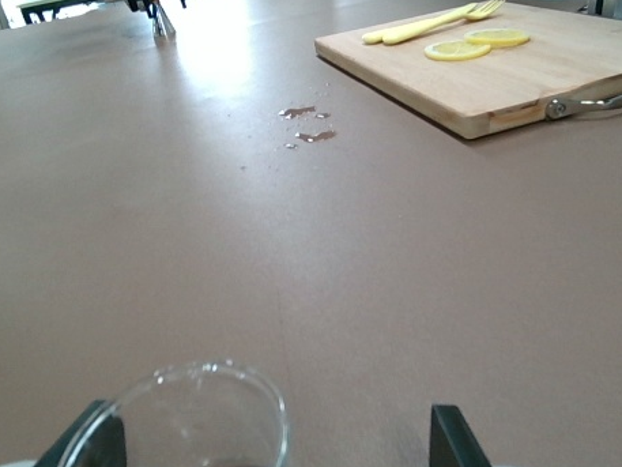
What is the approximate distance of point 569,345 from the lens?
0.190 meters

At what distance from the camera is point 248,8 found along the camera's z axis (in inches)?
39.63

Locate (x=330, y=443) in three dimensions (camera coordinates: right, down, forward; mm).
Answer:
(6, 68, 172)

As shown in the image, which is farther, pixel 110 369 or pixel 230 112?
pixel 230 112

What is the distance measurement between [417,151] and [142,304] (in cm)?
19.8

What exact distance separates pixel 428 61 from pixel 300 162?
0.584 ft

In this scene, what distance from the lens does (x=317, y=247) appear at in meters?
0.270

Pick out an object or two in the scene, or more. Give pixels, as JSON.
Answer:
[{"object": "clear glass", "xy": [183, 460]}]

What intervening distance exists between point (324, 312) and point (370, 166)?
5.52 inches

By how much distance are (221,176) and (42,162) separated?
7.49 inches

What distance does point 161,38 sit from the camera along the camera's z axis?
2.882 ft

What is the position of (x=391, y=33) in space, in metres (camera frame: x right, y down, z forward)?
(0.082, -0.205, 0.533)

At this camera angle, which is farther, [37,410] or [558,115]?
[558,115]

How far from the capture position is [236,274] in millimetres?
262

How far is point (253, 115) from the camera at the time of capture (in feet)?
1.530

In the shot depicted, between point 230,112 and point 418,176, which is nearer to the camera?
point 418,176

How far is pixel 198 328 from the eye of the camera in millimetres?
231

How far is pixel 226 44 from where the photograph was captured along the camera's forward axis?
757mm
